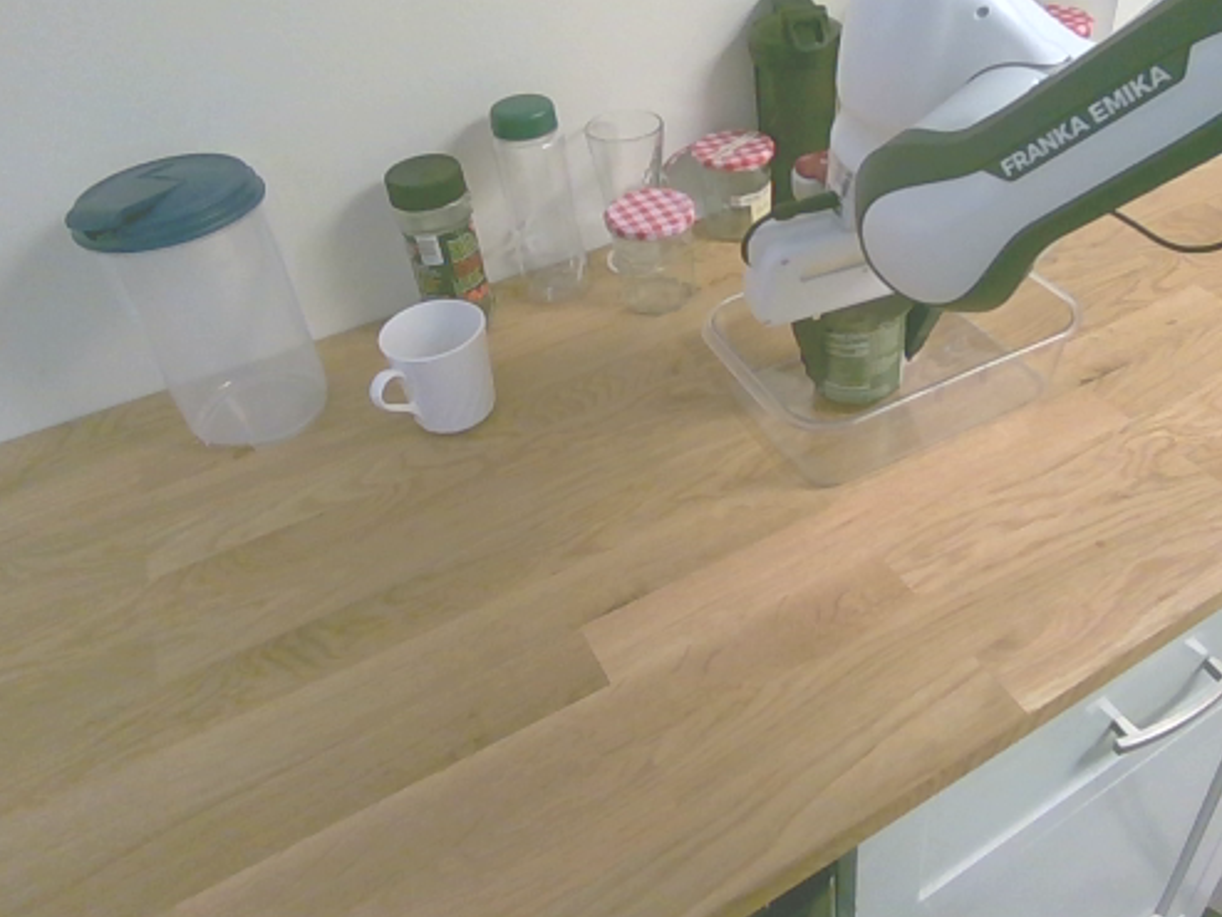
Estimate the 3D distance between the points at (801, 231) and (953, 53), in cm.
15.9
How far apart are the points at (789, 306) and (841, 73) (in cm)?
16.8
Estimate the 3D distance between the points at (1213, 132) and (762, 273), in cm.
32.1
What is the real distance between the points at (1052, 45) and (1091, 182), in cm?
13.1
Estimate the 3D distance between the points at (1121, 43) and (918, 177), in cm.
11.1
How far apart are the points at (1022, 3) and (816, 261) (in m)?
0.206
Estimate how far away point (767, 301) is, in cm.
66.0
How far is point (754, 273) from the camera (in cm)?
65.8
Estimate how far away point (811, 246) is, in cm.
63.6
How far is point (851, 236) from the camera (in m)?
0.642
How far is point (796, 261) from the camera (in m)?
0.640
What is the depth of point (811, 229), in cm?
64.0
